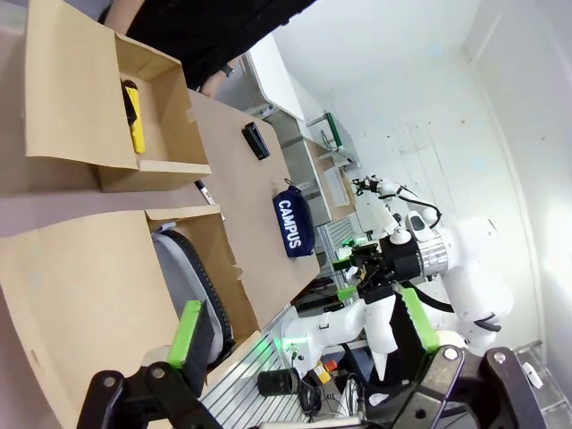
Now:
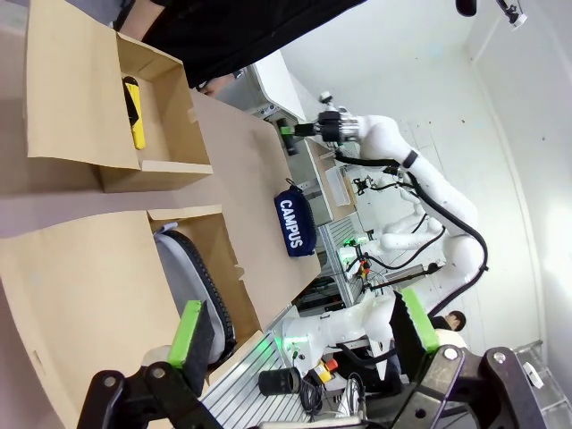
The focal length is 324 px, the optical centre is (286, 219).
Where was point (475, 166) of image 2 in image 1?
[475, 167]
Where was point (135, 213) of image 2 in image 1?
[133, 212]
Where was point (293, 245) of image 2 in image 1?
[292, 245]
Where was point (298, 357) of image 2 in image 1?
[297, 357]
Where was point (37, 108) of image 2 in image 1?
[36, 108]
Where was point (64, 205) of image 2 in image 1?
[63, 205]
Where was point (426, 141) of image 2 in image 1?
[425, 142]
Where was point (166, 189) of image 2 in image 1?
[165, 189]
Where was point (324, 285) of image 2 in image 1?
[323, 286]
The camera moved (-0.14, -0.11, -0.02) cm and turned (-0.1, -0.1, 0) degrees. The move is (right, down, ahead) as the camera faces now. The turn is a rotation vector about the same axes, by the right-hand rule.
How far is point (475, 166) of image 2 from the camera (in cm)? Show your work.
Match in image 1: (475, 167)
Lens distortion: too large to triangulate
Depth ≈ 288.5 cm
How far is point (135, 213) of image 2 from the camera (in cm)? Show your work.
Match in image 1: (133, 212)
Lens distortion: too large to triangulate
Depth ≈ 36.8 cm
